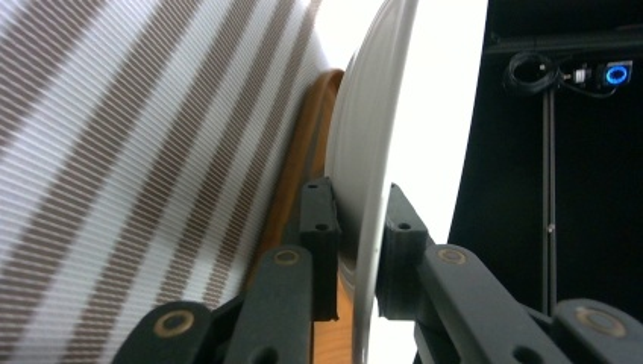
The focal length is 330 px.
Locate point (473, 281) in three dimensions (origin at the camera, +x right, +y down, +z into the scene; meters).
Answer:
(0.029, 0.019, 0.063)

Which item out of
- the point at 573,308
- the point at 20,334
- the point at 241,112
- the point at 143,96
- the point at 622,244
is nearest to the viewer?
the point at 573,308

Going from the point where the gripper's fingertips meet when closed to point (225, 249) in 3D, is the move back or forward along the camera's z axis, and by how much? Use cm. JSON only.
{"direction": "forward", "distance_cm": 2.7}

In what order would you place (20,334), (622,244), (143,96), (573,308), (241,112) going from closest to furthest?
(573,308), (20,334), (143,96), (241,112), (622,244)

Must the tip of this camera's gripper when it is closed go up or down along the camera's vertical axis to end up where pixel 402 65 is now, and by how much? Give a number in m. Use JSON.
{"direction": "up", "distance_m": 0.030}

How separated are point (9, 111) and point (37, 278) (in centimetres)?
3.9

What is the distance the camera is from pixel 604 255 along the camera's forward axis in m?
1.077

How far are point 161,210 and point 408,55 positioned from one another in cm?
9.0

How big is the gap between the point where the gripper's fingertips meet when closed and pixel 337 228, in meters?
0.036

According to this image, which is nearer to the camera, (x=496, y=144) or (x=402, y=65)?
(x=402, y=65)

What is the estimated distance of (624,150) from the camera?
43.88 inches

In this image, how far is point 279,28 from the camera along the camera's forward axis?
6.50 inches

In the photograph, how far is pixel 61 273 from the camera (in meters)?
0.083

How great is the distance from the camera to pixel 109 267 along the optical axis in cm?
9.5

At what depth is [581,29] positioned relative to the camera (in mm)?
1149

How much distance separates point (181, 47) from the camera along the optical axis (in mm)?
110

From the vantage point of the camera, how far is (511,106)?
1.260m

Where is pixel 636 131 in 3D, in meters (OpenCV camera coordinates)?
(1.067, -0.173, 1.110)

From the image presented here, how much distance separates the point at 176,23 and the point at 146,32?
0.013m

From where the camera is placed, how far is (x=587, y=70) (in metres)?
1.119

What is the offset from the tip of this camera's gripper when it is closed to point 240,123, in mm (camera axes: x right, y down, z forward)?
(-45, -33, 29)

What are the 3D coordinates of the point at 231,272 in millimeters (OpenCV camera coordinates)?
(-40, 40, 146)

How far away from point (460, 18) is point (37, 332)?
0.693 ft

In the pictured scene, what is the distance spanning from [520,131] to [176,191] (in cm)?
139.7

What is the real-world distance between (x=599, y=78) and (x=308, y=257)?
1442 mm

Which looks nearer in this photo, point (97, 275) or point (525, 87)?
point (97, 275)

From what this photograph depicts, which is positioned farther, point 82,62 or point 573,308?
point 82,62
